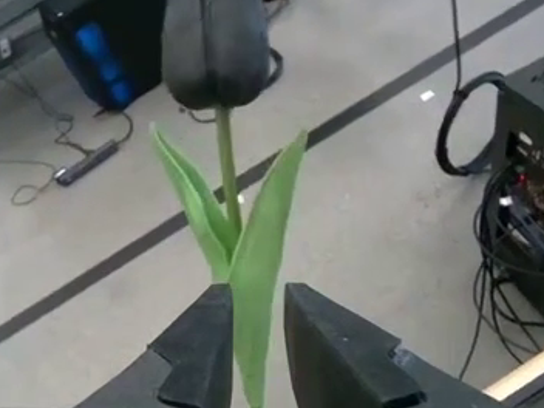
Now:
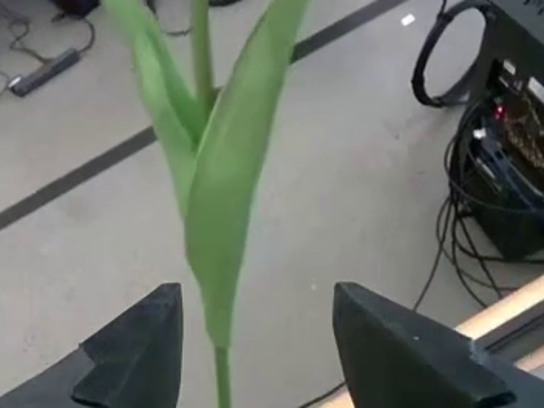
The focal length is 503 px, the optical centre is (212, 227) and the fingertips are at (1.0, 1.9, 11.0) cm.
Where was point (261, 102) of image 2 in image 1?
[275, 226]
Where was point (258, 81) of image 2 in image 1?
[271, 212]
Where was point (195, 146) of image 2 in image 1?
[229, 257]
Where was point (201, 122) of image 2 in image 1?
[233, 239]
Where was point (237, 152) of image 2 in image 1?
[260, 261]
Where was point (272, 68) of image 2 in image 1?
[280, 204]
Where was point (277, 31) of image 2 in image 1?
[281, 180]
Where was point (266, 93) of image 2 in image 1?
[278, 220]
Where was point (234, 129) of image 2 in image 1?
[257, 244]
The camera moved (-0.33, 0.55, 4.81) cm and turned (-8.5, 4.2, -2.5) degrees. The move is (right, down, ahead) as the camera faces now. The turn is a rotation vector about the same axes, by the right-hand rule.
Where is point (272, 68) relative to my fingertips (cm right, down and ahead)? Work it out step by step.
Same point in image 1: (280, 204)
Lens distortion: small
With the camera's turn undone = (280, 204) rotated by (8.5, -4.2, 2.5) degrees = (246, 131)
Parallax in y = 131 - 68 = 63 px
Pixels from centre = 131 - 227 = -96 px
Depth = (focal length * move down - pixels from centre * move ahead) / parallax = (503 * 0.55 - (-96) * 4.81) / 63 = (276.65 - (-461.76)) / 63 = 738.41 / 63 = 11.7 cm
Right of the camera = (x - centre x) * depth / focal length = (272 - 212) * 11.7 / 503 = 1.4 cm
Down from the camera = (y - centre y) * depth / focal length = (68 - 227) * 11.7 / 503 = -3.7 cm
Offset = (right, down, depth) - fingertips = (1.4, -3.7, 11.7) - (1.0, 1.9, 11.0) = (0.4, -5.6, 0.7) cm
Between the fingers? no
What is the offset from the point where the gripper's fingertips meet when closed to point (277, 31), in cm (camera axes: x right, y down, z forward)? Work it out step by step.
Same point in image 1: (281, 180)
Lens distortion: small
With the camera's turn undone = (281, 180) rotated by (8.5, -4.2, 2.5) degrees = (249, 106)
Parallax in y = 106 - 31 = 75 px
Pixels from centre = 106 - 227 = -121 px
Depth = (focal length * move down - pixels from centre * move ahead) / parallax = (503 * 0.55 - (-121) * 4.81) / 75 = (276.65 - (-582.01)) / 75 = 858.66 / 75 = 11.4 cm
Right of the camera = (x - centre x) * depth / focal length = (277 - 212) * 11.4 / 503 = 1.5 cm
Down from the camera = (y - centre y) * depth / focal length = (31 - 227) * 11.4 / 503 = -4.4 cm
Offset = (right, down, depth) - fingertips = (1.5, -4.4, 11.4) - (1.0, 1.9, 11.0) = (0.5, -6.3, 0.4) cm
Between the fingers? no
